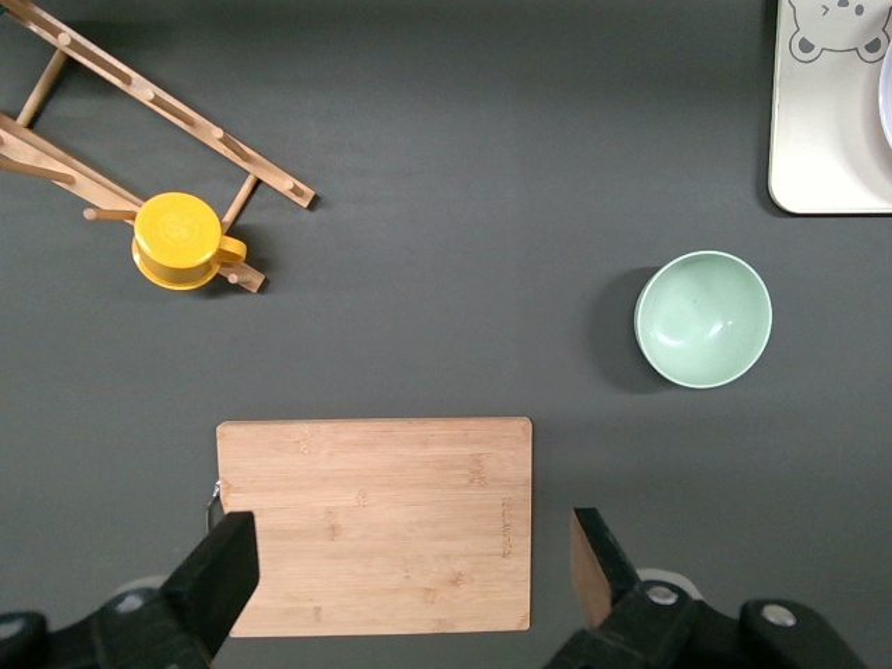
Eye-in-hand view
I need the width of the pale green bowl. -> around 132mm
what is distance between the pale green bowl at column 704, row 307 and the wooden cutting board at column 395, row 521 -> around 402mm
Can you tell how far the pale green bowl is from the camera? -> around 571mm
